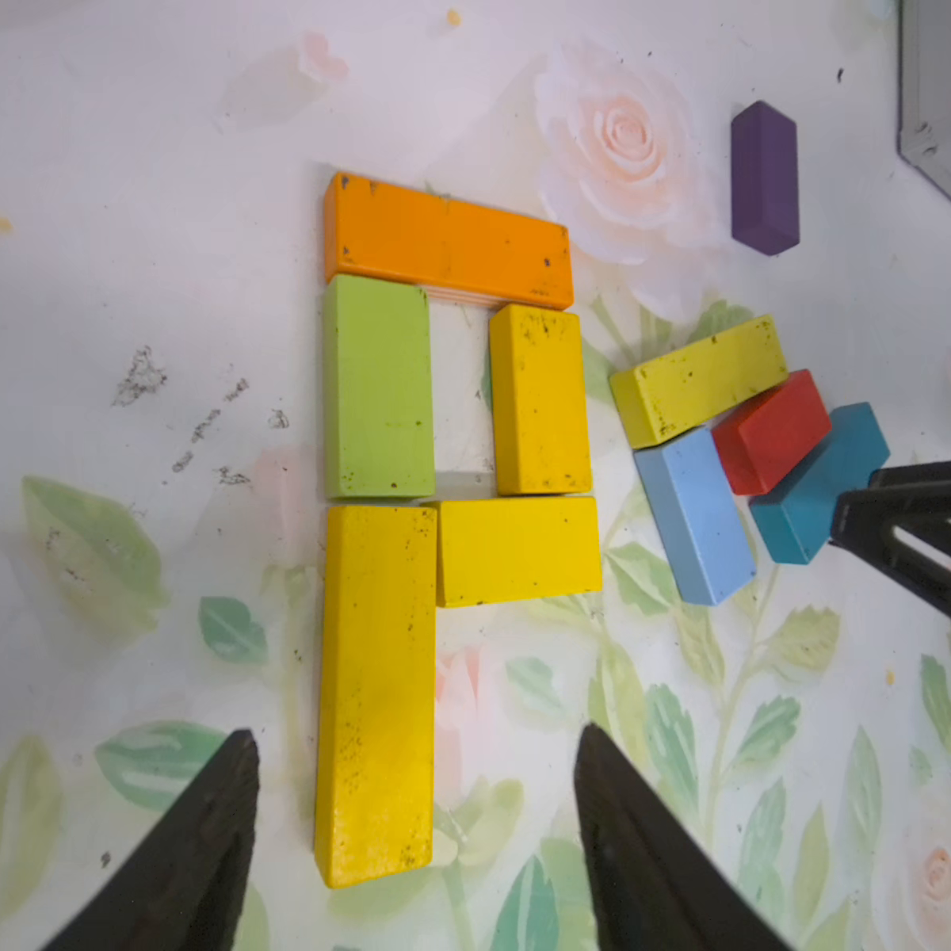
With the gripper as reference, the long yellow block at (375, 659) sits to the left.
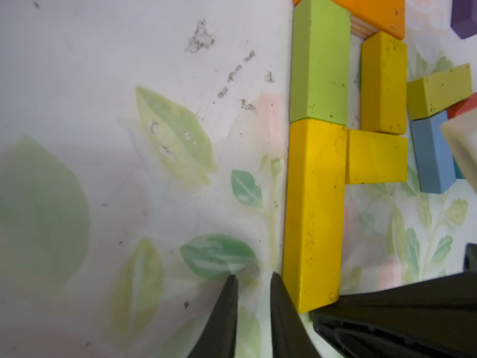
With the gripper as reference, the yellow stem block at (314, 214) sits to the right.
